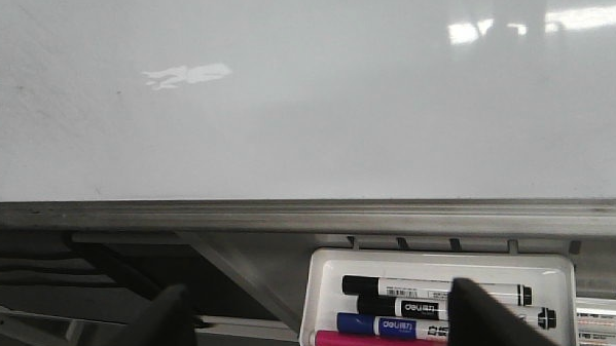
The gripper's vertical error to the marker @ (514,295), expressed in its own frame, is 137 mm down.
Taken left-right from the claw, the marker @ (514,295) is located 146 mm right.
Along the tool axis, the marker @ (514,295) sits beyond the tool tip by 219 mm.
